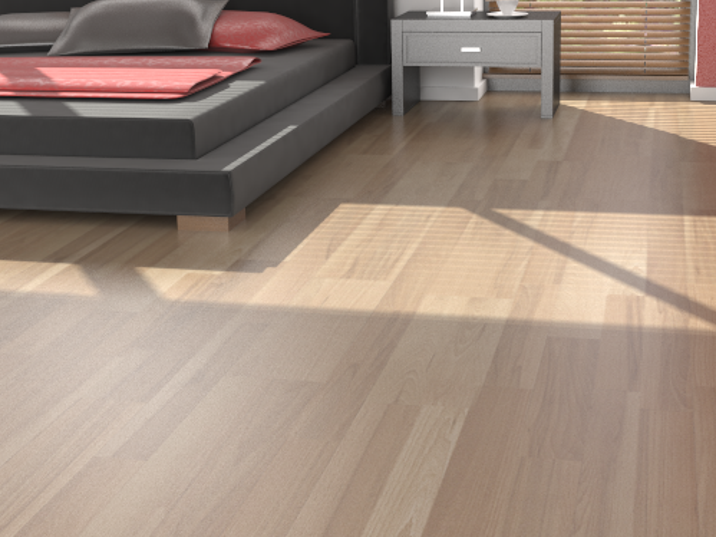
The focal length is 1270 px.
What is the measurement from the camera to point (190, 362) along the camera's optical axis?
2730 mm

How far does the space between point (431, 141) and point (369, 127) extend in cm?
42

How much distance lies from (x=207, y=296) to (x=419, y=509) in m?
1.22

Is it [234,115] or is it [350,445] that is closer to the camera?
[350,445]

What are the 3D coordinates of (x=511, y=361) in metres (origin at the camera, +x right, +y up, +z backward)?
(0.32, -0.19, -2.70)

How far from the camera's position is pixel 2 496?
216cm

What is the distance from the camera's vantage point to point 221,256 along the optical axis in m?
3.50

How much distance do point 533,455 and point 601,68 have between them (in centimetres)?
407

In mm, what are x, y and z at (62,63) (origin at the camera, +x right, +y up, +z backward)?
(-1152, 796, -4902)

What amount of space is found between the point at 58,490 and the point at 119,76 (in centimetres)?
245

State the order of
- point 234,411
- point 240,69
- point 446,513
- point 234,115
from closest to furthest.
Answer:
point 446,513 → point 234,411 → point 234,115 → point 240,69

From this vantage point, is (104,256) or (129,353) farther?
(104,256)

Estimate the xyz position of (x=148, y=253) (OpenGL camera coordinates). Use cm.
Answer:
(-58, 4, -354)

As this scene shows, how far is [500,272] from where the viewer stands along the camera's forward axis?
3.30 metres

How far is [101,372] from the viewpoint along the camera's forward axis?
2.68 metres

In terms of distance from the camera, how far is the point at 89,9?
17.9 ft

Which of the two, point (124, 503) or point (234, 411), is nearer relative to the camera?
point (124, 503)

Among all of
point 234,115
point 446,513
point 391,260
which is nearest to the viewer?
point 446,513

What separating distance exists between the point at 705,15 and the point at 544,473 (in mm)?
3973

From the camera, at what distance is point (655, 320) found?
2919 millimetres

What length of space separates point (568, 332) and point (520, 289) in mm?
326

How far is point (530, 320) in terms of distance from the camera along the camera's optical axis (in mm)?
2936

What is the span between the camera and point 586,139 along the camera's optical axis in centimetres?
495
